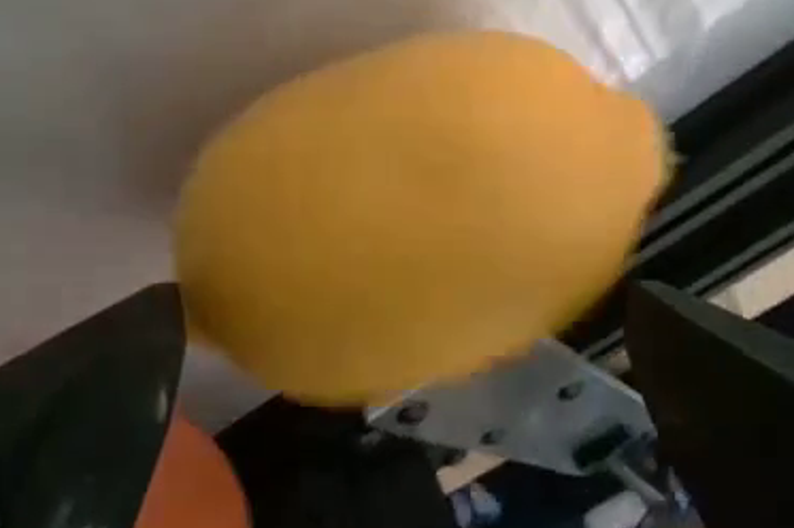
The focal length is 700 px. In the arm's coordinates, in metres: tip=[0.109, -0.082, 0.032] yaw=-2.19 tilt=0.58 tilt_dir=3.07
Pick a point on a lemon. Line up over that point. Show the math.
Lemon: pixel (420, 216)
Going straight down, the gripper lands at: (404, 316)
Gap right in the image ≈ 0.004 m
Gap up in the image ≈ 0.017 m
Image right, in the arm's axes = (cos(yaw), sin(yaw)) = (cos(-2.19), sin(-2.19)) = (-0.580, -0.814)
Image up, in the arm's axes = (-sin(yaw), cos(yaw)) = (0.814, -0.580)
Move = gap right × image right + gap up × image up = 0.004 × (-0.580, -0.814) + 0.017 × (0.814, -0.580) = (0.012, -0.013) m
New position = tip + move = (0.109, -0.082) + (0.012, -0.013) = (0.121, -0.095) m
Distance to move = √(0.012² + (-0.013)²) = 0.018 m
Lined up already (within 0.02 m)? 0.018 < 0.02, so yes
